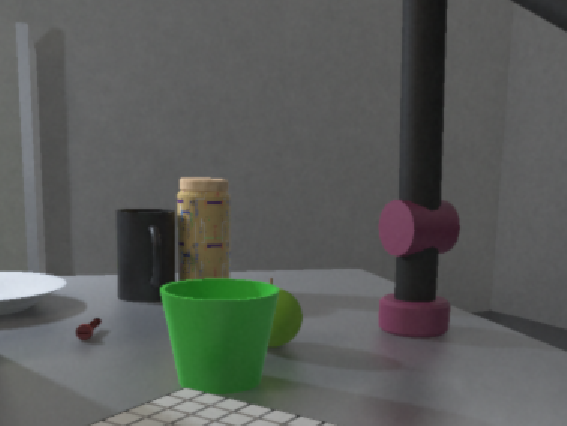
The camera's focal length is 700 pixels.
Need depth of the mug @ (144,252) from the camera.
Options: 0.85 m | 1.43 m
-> 0.85 m
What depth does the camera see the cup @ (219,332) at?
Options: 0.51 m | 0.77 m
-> 0.51 m
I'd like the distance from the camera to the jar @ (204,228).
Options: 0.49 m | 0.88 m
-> 0.88 m
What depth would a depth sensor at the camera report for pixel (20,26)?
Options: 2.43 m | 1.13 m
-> 2.43 m
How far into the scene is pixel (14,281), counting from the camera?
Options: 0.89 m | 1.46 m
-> 0.89 m
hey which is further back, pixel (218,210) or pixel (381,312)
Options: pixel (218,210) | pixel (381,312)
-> pixel (218,210)
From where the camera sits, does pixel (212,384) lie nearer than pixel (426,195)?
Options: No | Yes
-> Yes
